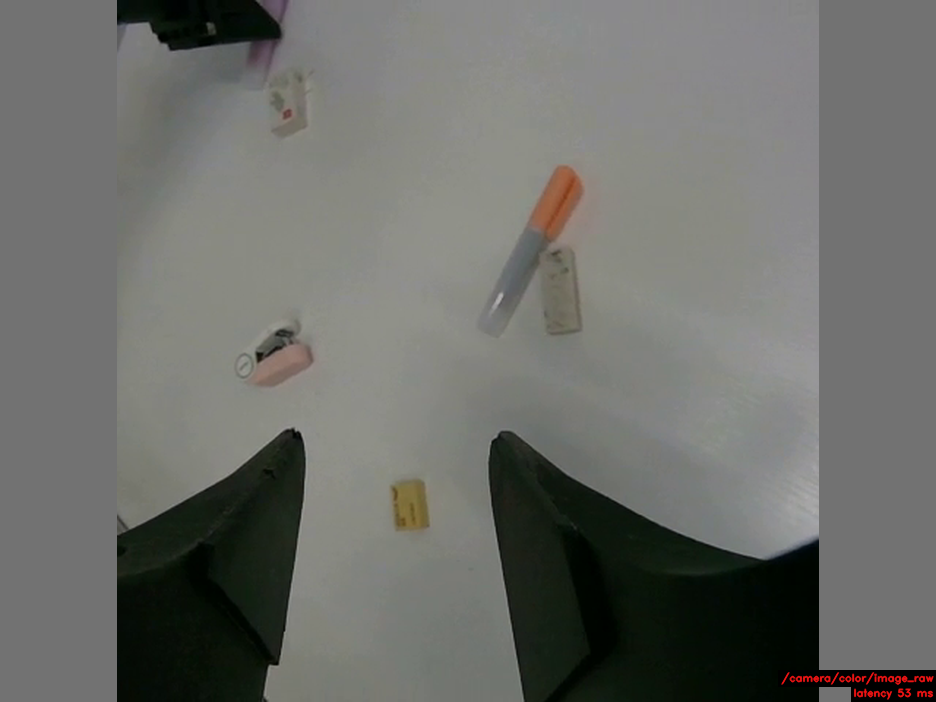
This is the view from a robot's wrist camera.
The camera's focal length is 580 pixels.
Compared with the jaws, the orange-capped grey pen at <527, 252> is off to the right.
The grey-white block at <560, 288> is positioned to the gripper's right.
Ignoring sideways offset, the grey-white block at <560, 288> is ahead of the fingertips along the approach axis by nineteen centimetres.
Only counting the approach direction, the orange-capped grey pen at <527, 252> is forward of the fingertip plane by twenty-one centimetres.
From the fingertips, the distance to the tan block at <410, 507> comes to twenty-six centimetres.
